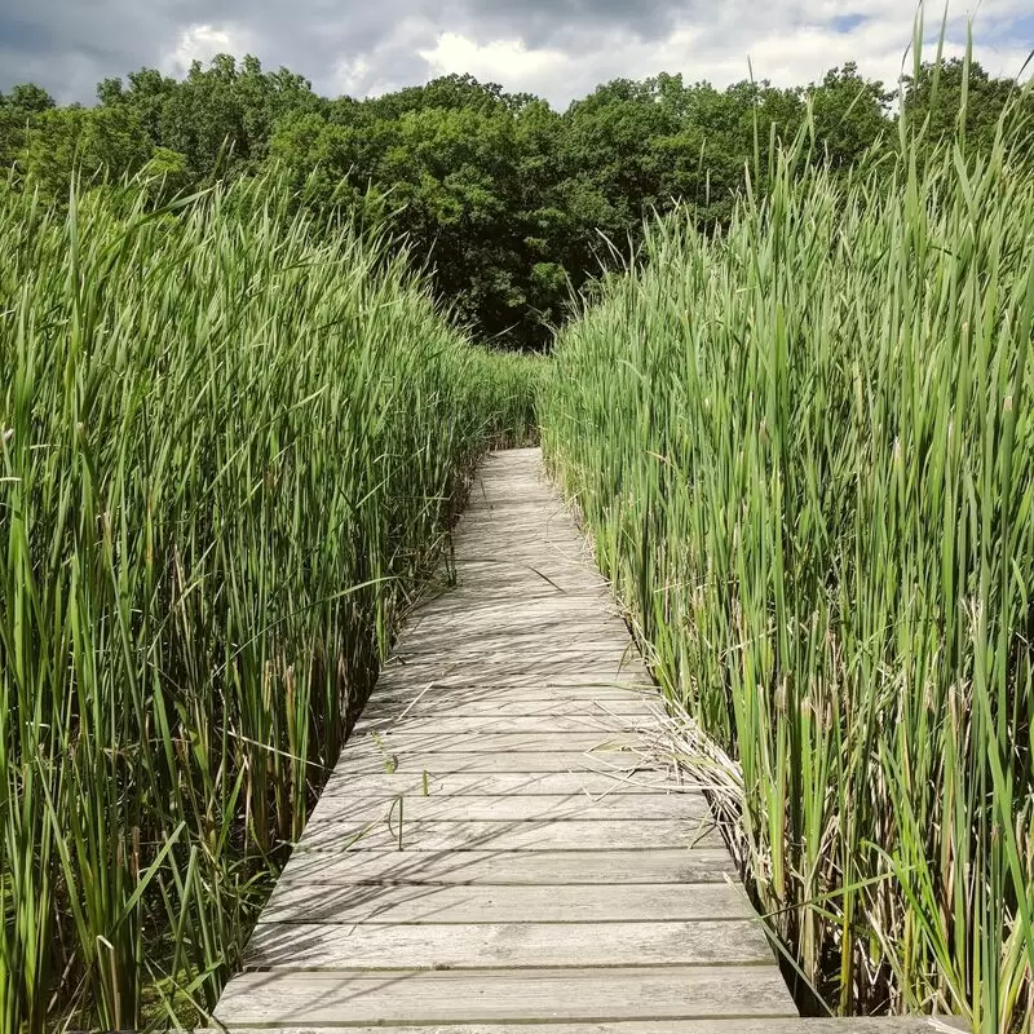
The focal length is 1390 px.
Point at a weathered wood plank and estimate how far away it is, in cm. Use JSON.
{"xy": [503, 997], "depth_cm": 291.6}
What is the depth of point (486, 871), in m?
3.399
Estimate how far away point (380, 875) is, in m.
3.389
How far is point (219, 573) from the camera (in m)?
3.632
